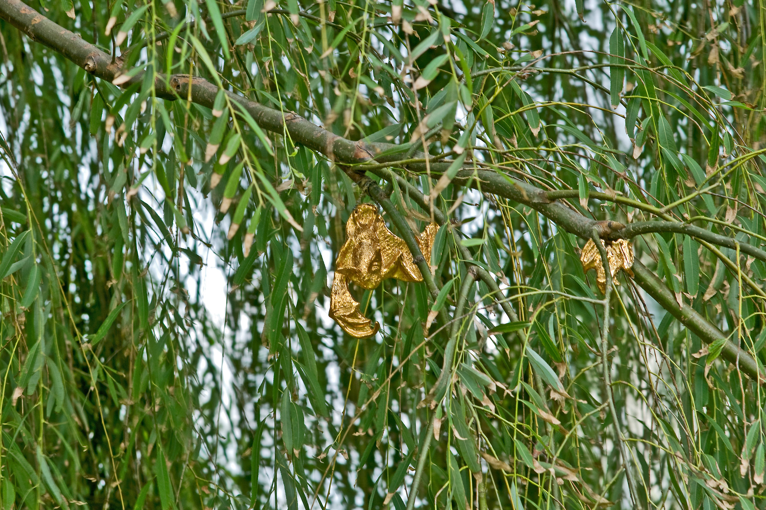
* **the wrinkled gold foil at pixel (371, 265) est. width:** 0.15m
